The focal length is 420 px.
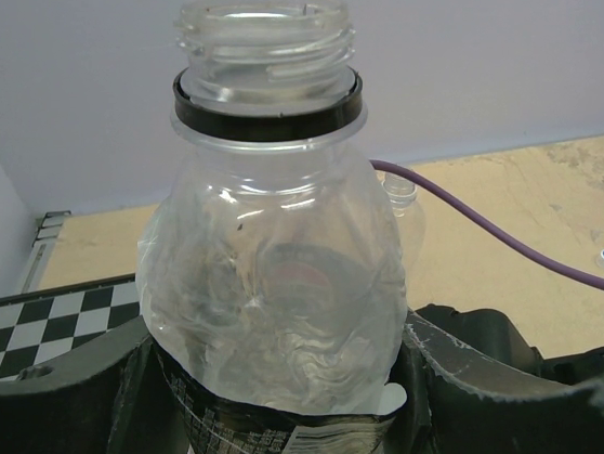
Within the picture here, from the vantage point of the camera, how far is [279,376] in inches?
2.71

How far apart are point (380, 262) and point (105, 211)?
730 millimetres

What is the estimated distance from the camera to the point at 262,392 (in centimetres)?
7.0

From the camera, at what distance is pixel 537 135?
2.691ft

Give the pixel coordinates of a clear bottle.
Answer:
(274, 269)

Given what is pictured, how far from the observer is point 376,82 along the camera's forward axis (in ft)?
2.26

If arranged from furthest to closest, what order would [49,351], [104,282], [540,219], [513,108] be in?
[513,108], [540,219], [104,282], [49,351]

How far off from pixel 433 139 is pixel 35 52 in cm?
64.6

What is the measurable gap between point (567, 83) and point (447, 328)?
76.9 cm

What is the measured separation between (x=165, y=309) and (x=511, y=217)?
65.4 centimetres

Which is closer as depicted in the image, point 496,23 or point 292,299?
point 292,299

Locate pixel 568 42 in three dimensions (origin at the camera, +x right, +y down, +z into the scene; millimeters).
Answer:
(466, -321, 710)

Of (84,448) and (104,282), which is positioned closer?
(84,448)

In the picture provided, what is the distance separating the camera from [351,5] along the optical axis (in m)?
0.61

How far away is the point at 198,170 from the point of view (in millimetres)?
68

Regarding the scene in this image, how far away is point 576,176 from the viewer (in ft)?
2.32

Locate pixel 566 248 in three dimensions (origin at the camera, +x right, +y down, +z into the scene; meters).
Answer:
(0.368, 0.030, 0.572)

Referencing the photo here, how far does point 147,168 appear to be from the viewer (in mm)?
705
